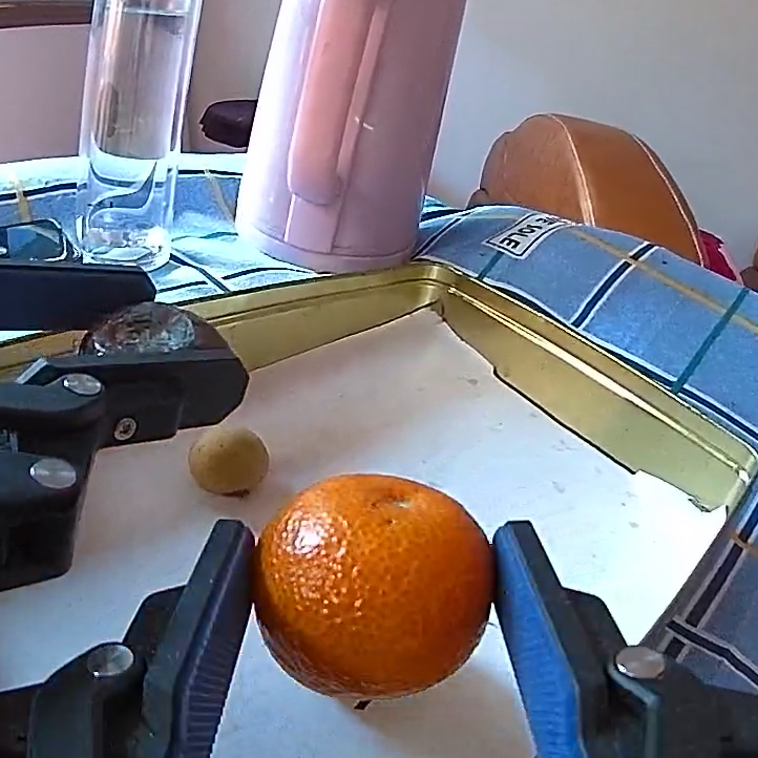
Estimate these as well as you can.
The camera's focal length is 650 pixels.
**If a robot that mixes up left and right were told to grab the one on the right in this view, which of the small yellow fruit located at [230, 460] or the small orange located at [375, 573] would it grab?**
the small yellow fruit

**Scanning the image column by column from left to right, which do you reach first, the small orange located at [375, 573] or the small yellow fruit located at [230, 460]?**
the small yellow fruit

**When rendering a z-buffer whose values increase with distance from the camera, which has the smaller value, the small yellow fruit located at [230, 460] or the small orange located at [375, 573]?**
the small orange

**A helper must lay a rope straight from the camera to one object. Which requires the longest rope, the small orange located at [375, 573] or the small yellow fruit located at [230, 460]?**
the small yellow fruit

